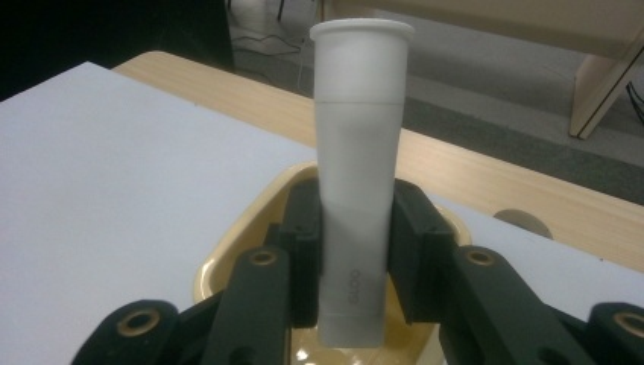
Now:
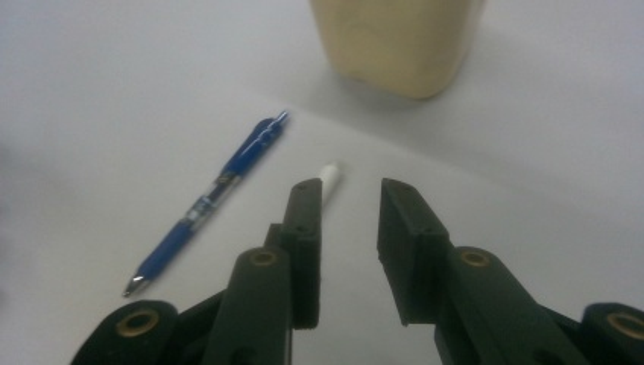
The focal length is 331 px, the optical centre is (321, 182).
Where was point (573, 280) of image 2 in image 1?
out of view
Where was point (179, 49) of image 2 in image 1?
[81, 291]
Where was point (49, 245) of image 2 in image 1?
out of view
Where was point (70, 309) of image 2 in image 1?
out of view
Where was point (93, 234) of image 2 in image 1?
out of view
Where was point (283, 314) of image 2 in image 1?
on the gripper
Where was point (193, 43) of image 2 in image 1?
[100, 285]
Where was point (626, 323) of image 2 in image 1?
on the gripper
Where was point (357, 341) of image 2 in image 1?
out of view
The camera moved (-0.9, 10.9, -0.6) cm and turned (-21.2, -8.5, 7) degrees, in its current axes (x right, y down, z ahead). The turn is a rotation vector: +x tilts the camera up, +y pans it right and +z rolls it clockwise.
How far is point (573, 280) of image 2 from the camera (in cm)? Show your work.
Match in image 1: out of view, so can't triangulate
Depth by eye ≈ 16.0 cm
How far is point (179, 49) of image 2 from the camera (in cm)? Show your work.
Match in image 1: (81, 291)
Lens distortion: small
Corrected for the turn = (81, 291) rotated by (21.2, 8.5, -7) degrees = (166, 183)
Parallax in y = 183 - 49 = 134 px
Pixels from centre = 183 - 182 = 1 px
Depth = (focal length * move down - pixels from centre * move ahead) / parallax = (331 * 10.9 - 1 * (-0.6)) / 134 = (3607.9 - (-0.6)) / 134 = 3608.5 / 134 = 26.9 cm
